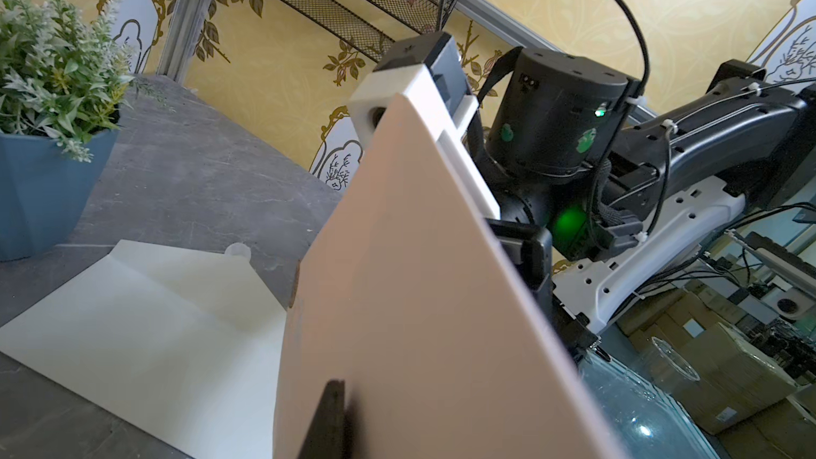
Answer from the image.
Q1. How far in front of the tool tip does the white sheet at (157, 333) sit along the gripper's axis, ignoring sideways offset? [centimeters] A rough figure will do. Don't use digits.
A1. Sixteen centimetres

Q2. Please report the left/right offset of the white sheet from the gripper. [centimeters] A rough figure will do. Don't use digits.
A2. Left by seventeen centimetres

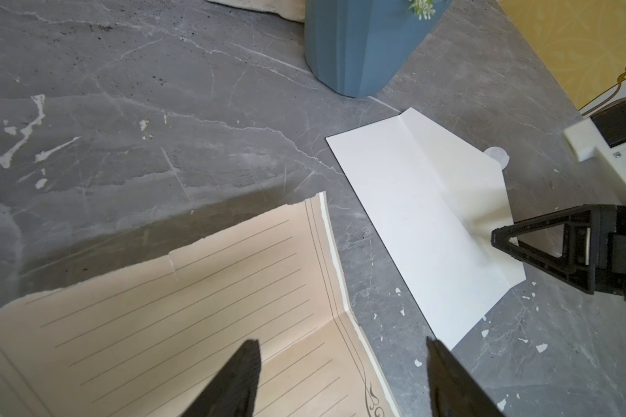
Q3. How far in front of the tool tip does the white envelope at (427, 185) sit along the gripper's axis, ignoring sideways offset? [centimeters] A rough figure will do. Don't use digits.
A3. Twenty-one centimetres

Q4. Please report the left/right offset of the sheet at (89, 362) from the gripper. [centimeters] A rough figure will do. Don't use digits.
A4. Left by thirteen centimetres

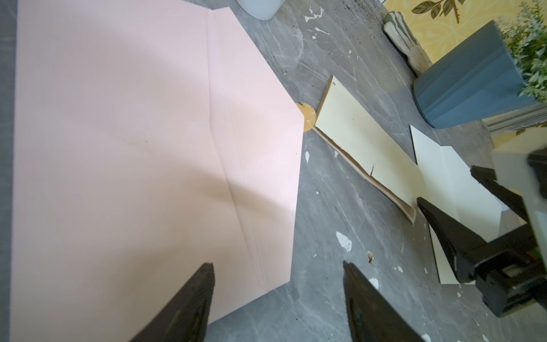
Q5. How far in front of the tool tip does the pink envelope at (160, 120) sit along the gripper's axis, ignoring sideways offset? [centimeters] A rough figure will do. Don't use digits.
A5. Six centimetres

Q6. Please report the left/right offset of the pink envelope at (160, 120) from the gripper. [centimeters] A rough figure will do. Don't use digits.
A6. Left by seven centimetres

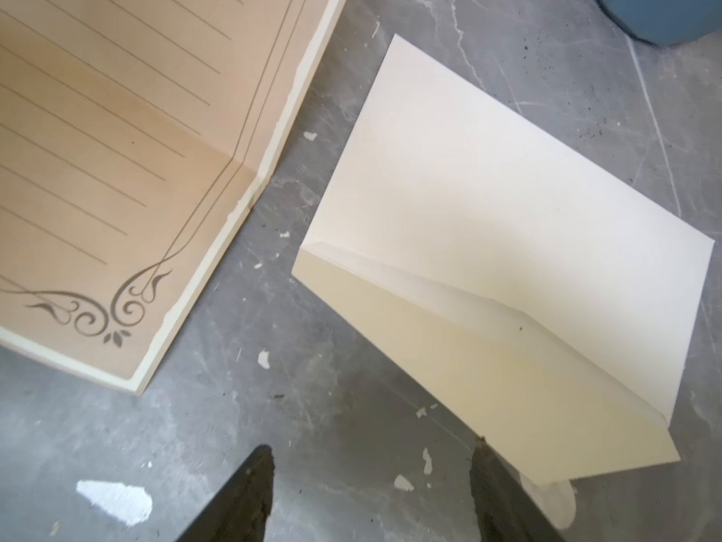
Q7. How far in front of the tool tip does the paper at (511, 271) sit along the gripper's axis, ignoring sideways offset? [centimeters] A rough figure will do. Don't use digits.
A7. Nine centimetres

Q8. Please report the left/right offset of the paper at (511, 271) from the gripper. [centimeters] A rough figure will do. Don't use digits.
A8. Right by seven centimetres

